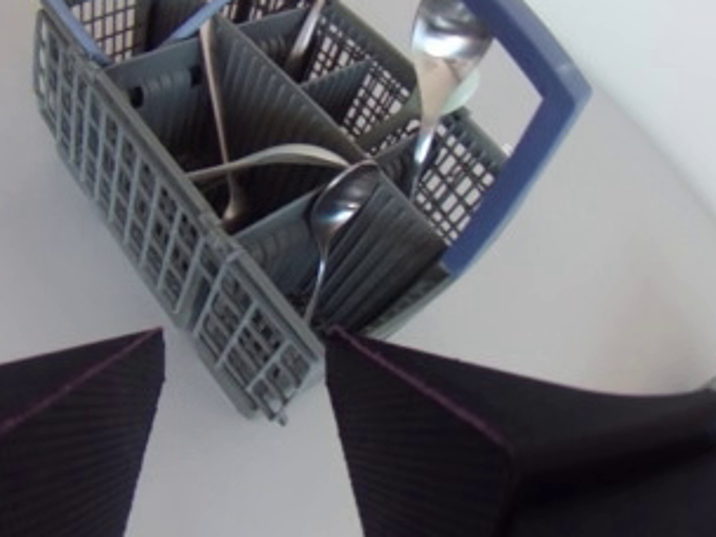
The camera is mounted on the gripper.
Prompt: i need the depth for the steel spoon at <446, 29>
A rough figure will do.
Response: 23 centimeters

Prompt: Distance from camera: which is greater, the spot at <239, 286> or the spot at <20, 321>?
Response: the spot at <20, 321>

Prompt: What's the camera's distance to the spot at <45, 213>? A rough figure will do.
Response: 27 centimeters

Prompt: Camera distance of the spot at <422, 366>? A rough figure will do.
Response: 8 centimeters

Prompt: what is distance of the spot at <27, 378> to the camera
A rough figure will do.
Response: 6 centimeters

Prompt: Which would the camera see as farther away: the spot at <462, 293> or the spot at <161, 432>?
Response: the spot at <462, 293>

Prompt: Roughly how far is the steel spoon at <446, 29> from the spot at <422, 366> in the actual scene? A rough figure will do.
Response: 19 centimeters

